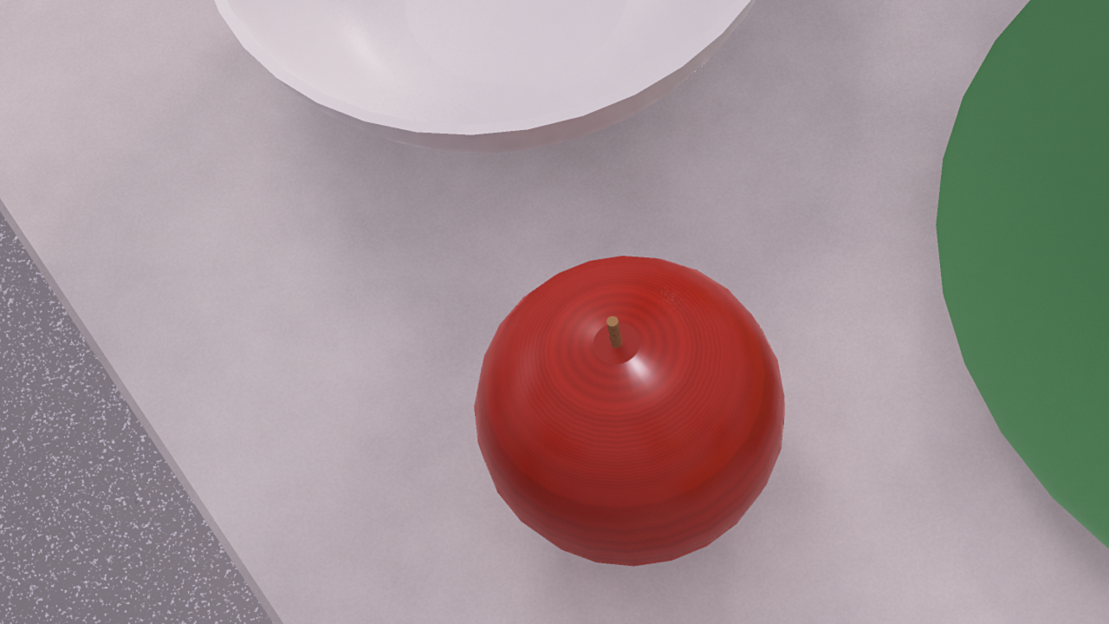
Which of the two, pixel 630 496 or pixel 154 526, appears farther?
pixel 154 526

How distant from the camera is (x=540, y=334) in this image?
447 mm

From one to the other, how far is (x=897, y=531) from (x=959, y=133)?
0.351 feet

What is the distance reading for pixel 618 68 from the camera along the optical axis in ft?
1.807

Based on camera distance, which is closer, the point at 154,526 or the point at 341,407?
the point at 341,407

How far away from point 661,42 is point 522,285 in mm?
80

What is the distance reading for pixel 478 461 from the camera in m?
0.504

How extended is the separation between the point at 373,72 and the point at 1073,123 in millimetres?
189

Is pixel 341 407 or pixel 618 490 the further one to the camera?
pixel 341 407

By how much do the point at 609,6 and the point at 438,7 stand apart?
0.161 feet

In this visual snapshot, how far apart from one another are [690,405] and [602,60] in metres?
0.149

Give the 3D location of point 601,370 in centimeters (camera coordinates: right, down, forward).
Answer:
(1.0, 1.3, 43.8)

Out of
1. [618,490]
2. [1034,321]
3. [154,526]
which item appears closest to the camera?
[618,490]

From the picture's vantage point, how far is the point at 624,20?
56.0cm

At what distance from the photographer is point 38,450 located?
1.235 m

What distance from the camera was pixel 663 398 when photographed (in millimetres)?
435

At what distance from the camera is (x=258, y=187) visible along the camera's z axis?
1.812 ft

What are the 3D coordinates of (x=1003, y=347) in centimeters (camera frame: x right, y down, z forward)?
(10.9, 0.9, 48.7)

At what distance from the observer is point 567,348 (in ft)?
1.450

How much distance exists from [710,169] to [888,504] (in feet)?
0.352

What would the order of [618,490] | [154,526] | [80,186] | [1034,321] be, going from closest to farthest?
1. [618,490]
2. [1034,321]
3. [80,186]
4. [154,526]

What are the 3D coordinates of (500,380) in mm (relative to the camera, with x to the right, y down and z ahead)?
(-12, 15, 451)

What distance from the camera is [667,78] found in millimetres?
495
